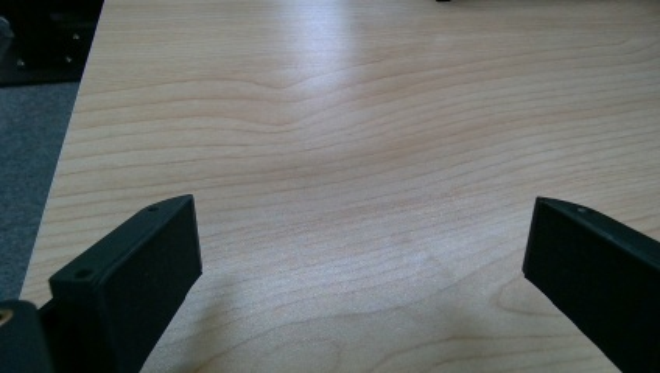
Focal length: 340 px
**Question:** closest to cam between pixel (63,55) and pixel (422,282)?
**Answer:** Pixel (422,282).

**Question:** distance from pixel (251,62) to pixel (530,182)? Roughly is fine. Write numbers in words.
**Answer:** Six inches.

**Question:** Which one is more in the foreground, pixel (251,62) or pixel (228,240)?
**Answer:** Pixel (228,240).

**Question:** Which is farther away in this picture, pixel (25,27) or pixel (631,320)?
**Answer:** Pixel (25,27).

**Question:** Given 3 inches, is pixel (530,182) nearer the camera than that? Yes or no?
**Answer:** No.

